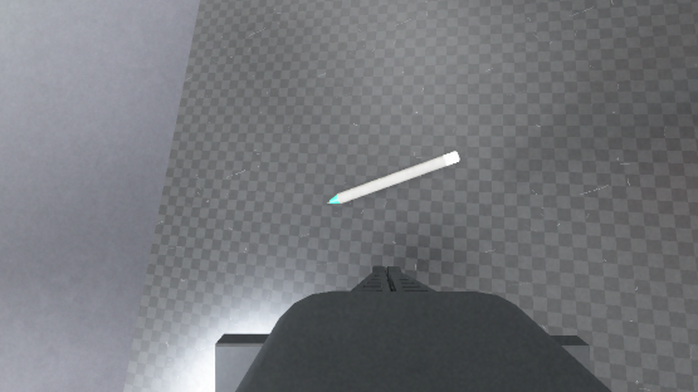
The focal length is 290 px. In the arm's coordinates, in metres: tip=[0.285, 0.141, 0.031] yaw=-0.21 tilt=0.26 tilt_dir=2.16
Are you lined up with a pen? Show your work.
Pen: at (395, 177)
Spot straight below the gripper: (399, 261)
Error right in the image: about -0.002 m
Error up in the image: about 0.067 m
Image right, in the arm's axes = (cos(yaw), sin(yaw)) = (cos(-0.21), sin(-0.21)) = (0.978, -0.208)
Image up, in the arm's axes = (-sin(yaw), cos(yaw)) = (0.208, 0.978)
Move = error right * image right + error up * image up = -0.002 * (0.978, -0.208) + 0.067 * (0.208, 0.978) = (0.012, 0.066) m
Goal = tip + move = (0.285, 0.141) + (0.012, 0.066) = (0.297, 0.207) m
Length of the move = sqrt(0.012^2 + 0.066^2) = 0.067 m
Lined up (within 0.02 m)? 0.067 >= 0.02, so no
